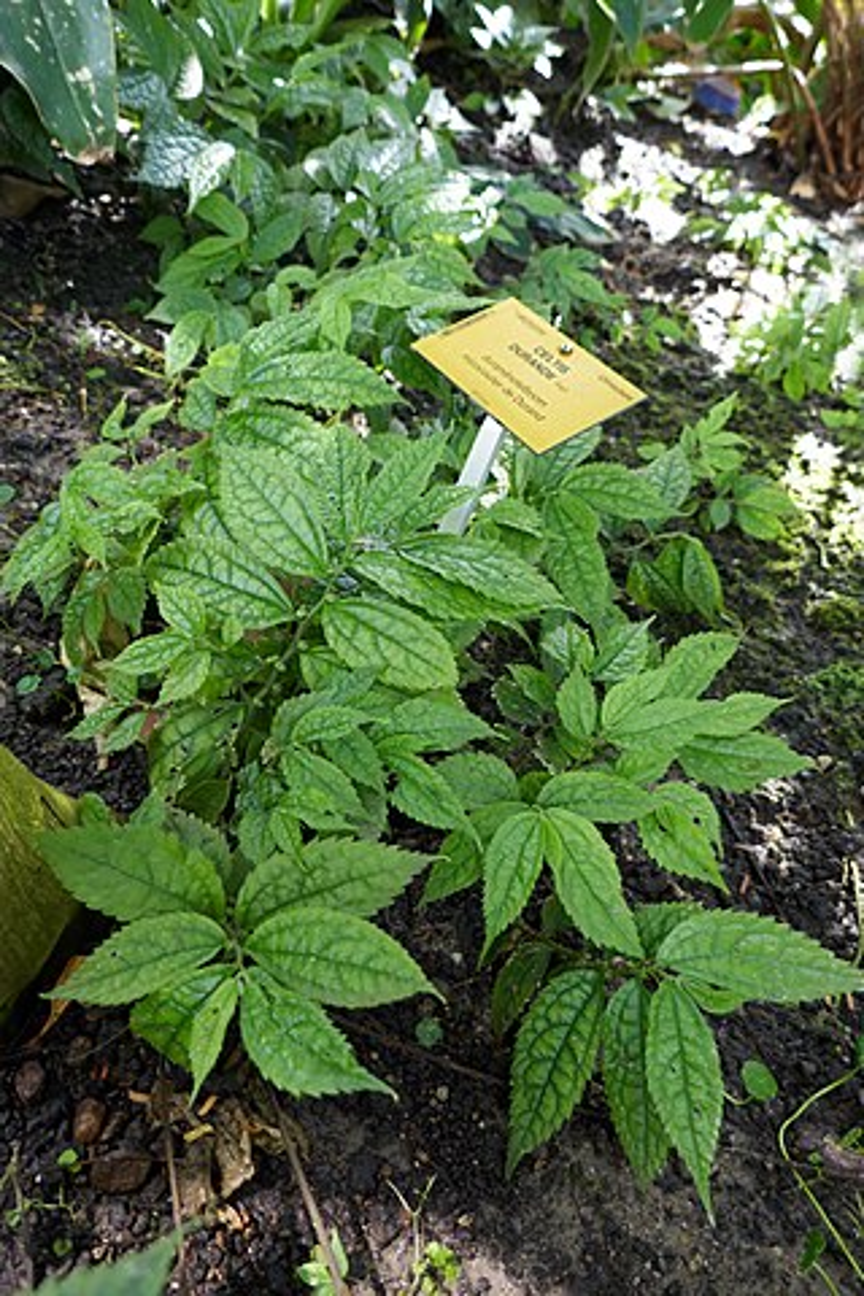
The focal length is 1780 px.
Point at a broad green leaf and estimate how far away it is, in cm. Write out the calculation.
Pixel: (684, 1081)
Edges: (668, 981), (711, 1219)
Span in the image = √((711 − 668)² + (1219 − 981)²) = 242 px
Real span ≈ 10.4 cm
Depth = focal length × real span ÷ span in the image = 1780 × 10.4 ÷ 242 = 76.5 cm
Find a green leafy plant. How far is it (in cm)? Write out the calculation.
Pixel: (238, 943)
Edges: (47, 859), (433, 992)
Span in the image = √((433 − 47)² + (992 − 859)²) = 408 px
Real span ≈ 16.7 cm
Depth = focal length × real span ÷ span in the image = 1780 × 16.7 ÷ 408 = 72.9 cm
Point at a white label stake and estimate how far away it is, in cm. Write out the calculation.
Pixel: (476, 473)
Edges: (449, 533), (495, 419)
Span in the image = √((495 − 449)² + (533 − 419)²) = 123 px
Real span ≈ 6.2 cm
Depth = focal length × real span ÷ span in the image = 1780 × 6.2 ÷ 123 = 89.7 cm
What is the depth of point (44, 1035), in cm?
83.0
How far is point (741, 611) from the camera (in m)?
1.19
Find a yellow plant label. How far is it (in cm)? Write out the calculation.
Pixel: (527, 373)
Edges: (433, 333), (619, 411)
Span in the image = √((619 − 433)² + (411 − 333)²) = 202 px
Real span ≈ 10.1 cm
Depth = focal length × real span ÷ span in the image = 1780 × 10.1 ÷ 202 = 89.0 cm
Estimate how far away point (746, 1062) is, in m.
0.92
